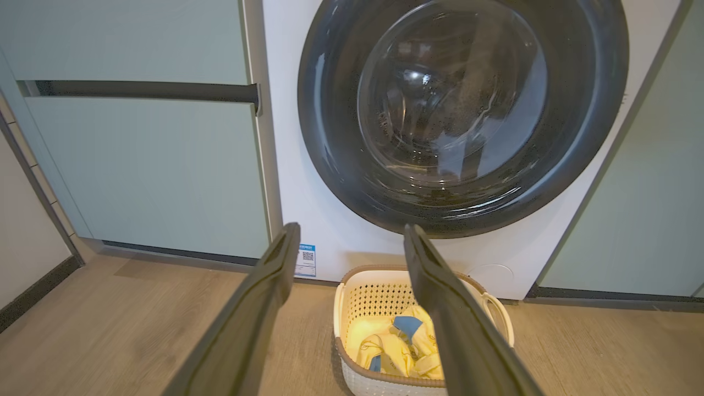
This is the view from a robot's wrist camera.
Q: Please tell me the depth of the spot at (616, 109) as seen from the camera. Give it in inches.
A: It's about 14.8 inches away.
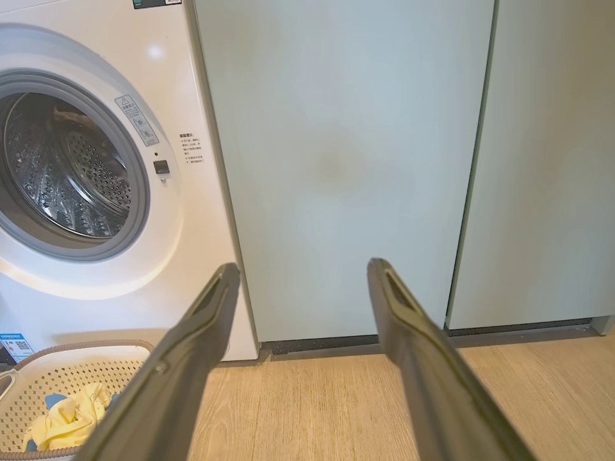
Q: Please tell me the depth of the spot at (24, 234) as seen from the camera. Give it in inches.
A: It's about 23.3 inches away.
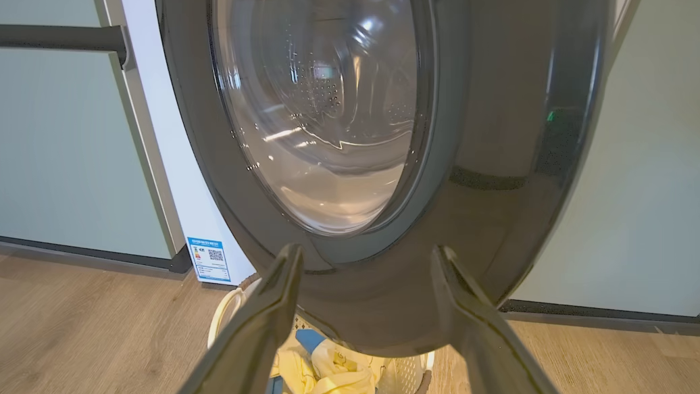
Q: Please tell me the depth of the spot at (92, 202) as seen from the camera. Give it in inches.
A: It's about 23.9 inches away.
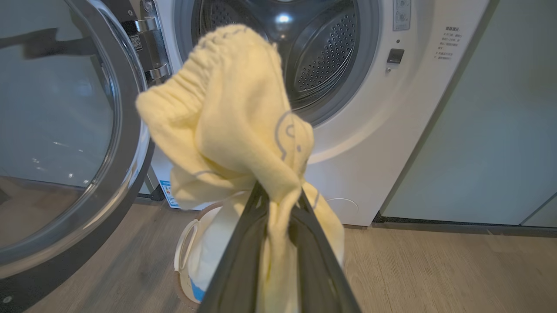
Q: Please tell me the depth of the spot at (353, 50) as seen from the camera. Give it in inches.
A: It's about 13.9 inches away.
